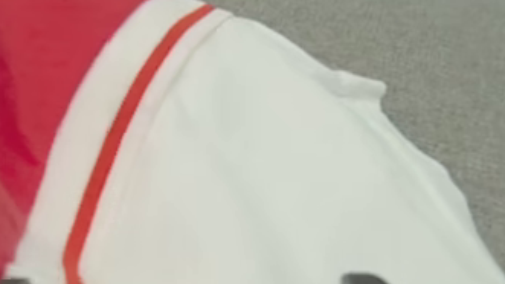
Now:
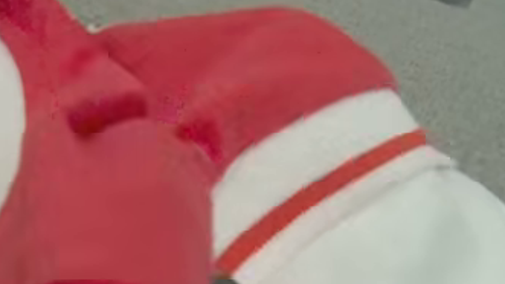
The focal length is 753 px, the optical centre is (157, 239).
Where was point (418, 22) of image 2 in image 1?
out of view
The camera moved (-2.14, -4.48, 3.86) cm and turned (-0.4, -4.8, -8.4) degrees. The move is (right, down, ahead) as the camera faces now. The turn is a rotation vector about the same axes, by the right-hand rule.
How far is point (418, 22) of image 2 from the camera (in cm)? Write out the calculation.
Same point in image 1: out of view, so can't triangulate
Estimated depth ≈ 30.6 cm
